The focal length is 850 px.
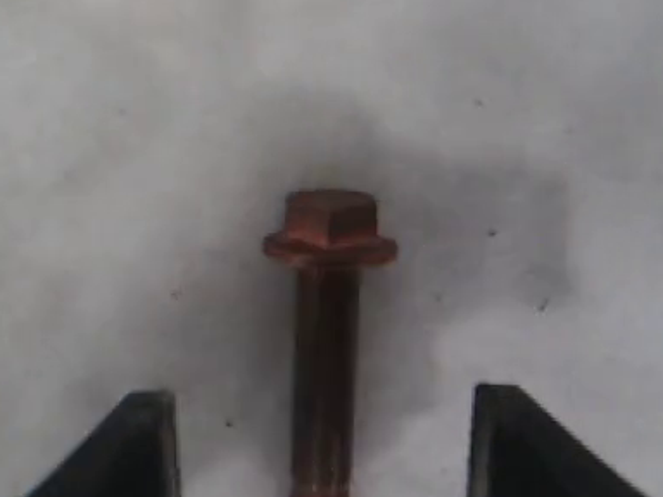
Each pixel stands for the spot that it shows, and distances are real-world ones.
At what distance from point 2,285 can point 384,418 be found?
0.226ft

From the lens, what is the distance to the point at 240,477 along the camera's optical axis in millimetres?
151

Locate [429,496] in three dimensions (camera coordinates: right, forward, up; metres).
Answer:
(0.018, 0.158, -0.045)

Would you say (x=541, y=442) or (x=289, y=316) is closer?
(x=541, y=442)

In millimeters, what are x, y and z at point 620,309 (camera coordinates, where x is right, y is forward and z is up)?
(53, 158, -11)

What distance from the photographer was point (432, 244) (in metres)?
0.149

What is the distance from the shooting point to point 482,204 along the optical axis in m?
0.149

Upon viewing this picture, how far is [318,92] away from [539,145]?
1.58 inches

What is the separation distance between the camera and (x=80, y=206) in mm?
138

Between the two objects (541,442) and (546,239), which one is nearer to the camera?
(541,442)

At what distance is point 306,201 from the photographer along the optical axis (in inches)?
5.47

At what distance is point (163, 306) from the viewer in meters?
0.143

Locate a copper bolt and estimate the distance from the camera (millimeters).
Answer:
(328,421), 145 millimeters

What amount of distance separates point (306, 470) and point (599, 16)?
0.304 feet

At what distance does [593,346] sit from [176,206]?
3.12 inches

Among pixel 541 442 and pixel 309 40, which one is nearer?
pixel 541 442

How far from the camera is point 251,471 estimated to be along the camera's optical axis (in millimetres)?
151

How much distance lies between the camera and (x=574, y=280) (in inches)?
6.10
